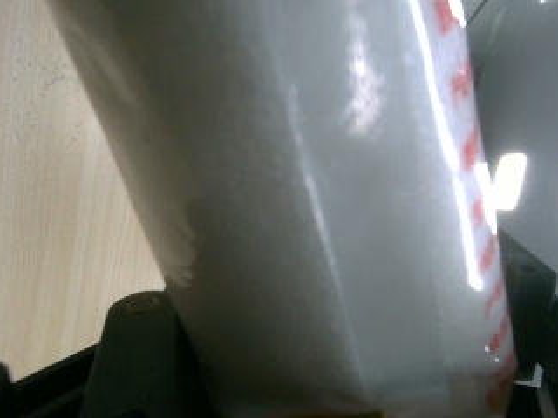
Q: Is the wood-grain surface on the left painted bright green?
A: No, it is a light tan colour.
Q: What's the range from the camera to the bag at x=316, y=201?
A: 53 mm.
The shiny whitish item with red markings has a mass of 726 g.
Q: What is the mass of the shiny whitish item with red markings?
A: Its mass is 726 g.
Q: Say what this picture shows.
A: It is a close-up of a shiny, greyish-white item with red markings, with black gripper parts beside it and a light wood-grain surface on the left.
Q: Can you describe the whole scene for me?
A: A shiny, greyish-white item that looks like plastic packaging fills most of the view, with red markings along its right side. Black gripper parts show at the bottom left and right. A light wood-grain surface is visible on the left, and a grey area with a bright patch of light is on the right.
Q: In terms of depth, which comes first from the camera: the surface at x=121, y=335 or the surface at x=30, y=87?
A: The surface at x=121, y=335.
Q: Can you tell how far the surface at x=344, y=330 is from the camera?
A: 58 mm.
